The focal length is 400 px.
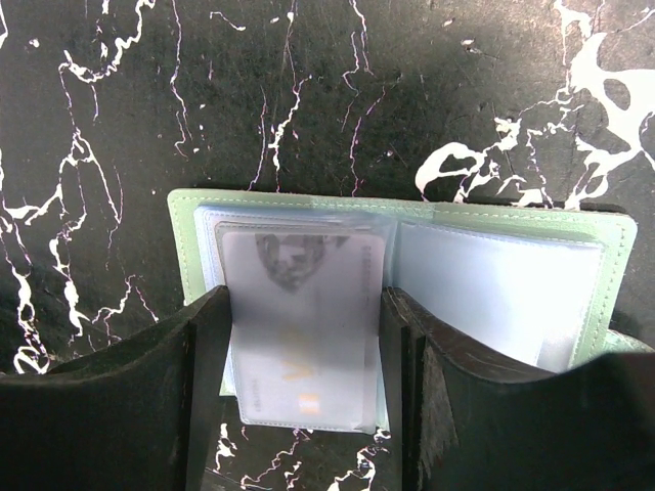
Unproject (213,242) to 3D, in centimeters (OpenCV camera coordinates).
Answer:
(-4.3, -0.2, 15.1)

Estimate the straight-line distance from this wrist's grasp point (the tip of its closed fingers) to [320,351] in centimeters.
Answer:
2.2

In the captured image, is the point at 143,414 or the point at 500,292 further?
the point at 500,292

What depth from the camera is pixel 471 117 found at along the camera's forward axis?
0.121 m

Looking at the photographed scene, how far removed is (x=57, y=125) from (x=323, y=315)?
13.7 cm

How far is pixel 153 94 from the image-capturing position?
149 millimetres

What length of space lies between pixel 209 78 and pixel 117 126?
0.047 meters

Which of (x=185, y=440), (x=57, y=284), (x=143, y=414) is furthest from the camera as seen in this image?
(x=57, y=284)

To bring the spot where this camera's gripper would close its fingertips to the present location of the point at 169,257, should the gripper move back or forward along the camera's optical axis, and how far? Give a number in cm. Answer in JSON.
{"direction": "forward", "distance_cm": 2.8}

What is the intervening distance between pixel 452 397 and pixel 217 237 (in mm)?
96

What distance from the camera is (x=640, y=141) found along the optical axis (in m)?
0.112

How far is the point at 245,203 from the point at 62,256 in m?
0.112

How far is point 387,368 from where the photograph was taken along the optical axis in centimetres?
13.0

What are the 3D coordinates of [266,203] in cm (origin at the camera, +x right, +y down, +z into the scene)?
(-2.3, -1.7, 15.0)

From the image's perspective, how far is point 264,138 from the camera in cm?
14.3

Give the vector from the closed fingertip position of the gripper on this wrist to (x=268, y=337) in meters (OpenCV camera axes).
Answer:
(-0.014, 0.016, 0.000)

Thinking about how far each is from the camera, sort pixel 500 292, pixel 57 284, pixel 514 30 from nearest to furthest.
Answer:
pixel 514 30, pixel 500 292, pixel 57 284

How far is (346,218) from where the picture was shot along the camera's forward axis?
140mm

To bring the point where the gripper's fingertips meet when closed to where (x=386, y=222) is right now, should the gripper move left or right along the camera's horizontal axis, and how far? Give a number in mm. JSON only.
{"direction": "right", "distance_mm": 28}

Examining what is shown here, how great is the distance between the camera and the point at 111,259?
18.9cm

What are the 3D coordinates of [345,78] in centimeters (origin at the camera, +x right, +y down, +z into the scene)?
(0.5, -5.4, 12.7)

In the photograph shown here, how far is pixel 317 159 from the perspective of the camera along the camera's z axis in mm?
140

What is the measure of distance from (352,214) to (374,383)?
0.065 meters

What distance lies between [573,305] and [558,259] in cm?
1.8

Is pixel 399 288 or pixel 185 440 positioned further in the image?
pixel 399 288

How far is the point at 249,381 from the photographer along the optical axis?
0.160m

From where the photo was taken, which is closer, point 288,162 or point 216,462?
point 288,162
